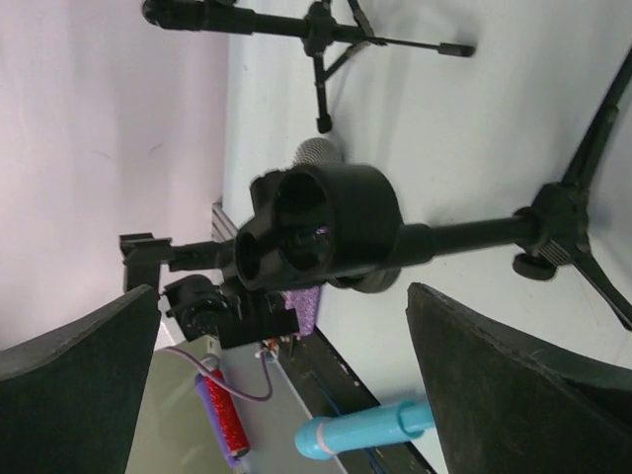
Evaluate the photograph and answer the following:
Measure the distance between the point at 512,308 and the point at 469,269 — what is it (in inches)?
1.61

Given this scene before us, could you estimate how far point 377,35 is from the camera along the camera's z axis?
0.377m

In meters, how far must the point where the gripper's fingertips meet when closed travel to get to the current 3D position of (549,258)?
0.150

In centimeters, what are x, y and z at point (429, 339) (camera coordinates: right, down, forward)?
(3.2, 2.9, 12.4)

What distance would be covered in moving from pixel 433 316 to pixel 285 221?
4.9 centimetres

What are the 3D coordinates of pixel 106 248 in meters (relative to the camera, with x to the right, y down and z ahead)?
(-0.418, 0.023, 0.815)

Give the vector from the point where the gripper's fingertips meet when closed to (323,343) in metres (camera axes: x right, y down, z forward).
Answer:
(0.020, 0.112, 0.374)

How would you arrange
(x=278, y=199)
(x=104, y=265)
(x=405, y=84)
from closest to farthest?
(x=278, y=199) → (x=405, y=84) → (x=104, y=265)

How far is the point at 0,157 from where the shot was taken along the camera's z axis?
66.1 centimetres

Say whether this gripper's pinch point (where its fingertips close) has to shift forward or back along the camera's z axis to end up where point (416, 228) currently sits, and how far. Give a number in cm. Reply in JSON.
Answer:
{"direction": "forward", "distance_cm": 3.3}

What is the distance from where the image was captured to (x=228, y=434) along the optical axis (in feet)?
2.727

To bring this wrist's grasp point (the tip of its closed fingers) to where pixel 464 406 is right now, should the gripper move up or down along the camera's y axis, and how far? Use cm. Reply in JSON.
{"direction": "down", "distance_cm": 2.1}

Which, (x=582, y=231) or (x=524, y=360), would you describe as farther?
(x=582, y=231)

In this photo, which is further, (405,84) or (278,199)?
(405,84)

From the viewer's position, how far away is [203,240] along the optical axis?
0.911 meters

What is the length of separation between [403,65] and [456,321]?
29.9 centimetres

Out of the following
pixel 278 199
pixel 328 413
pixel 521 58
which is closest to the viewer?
pixel 278 199

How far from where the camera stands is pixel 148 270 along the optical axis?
30.9 centimetres

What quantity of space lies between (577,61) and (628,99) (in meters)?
0.035

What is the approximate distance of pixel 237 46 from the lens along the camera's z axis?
2.220 ft

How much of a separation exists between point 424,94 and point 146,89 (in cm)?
56.7

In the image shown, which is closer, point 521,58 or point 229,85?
point 521,58

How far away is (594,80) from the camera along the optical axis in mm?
232

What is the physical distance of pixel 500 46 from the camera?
27.8 cm

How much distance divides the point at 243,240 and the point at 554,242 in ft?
0.542

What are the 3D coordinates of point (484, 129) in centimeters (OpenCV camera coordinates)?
(11.3, -7.2, 29.5)

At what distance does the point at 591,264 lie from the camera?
0.733ft
